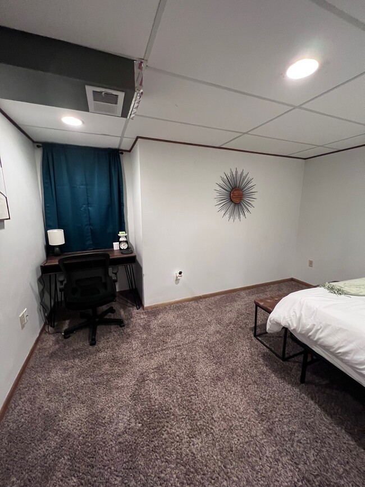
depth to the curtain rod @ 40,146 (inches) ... 120.0
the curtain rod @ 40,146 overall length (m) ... 1.200
